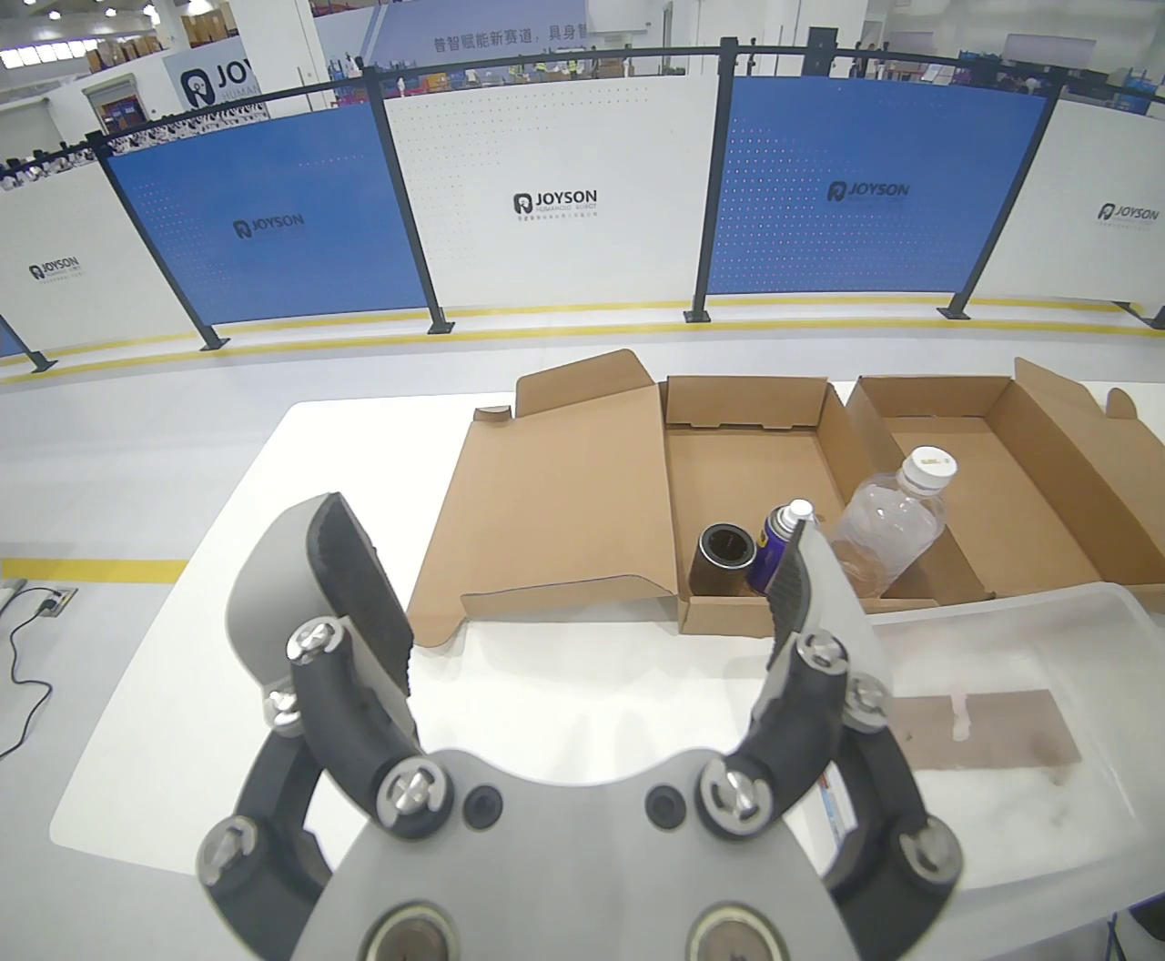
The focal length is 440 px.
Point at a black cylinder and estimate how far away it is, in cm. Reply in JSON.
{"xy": [725, 549], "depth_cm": 40.6}
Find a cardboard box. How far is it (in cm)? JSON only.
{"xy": [1053, 499], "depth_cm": 47.3}
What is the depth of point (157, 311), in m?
2.556
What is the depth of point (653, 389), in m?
0.555
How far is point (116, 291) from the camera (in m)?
2.442
